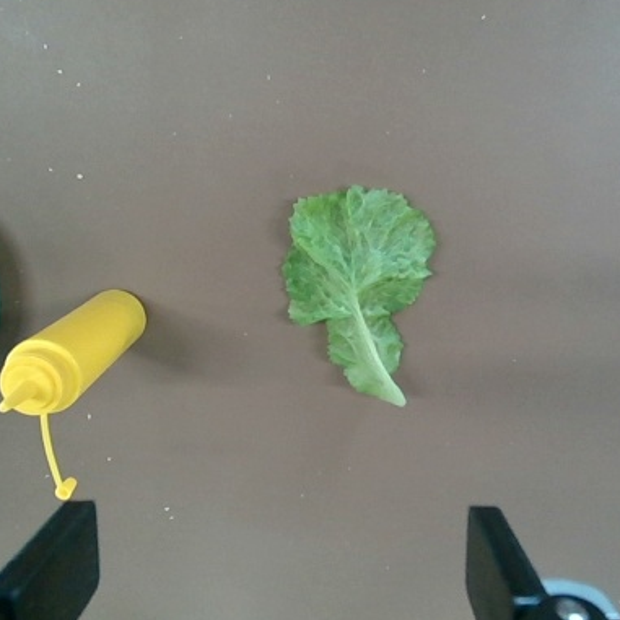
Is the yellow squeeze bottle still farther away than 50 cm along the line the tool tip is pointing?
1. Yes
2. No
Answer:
2
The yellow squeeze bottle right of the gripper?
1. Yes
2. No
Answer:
2
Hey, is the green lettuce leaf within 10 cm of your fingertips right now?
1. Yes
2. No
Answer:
2
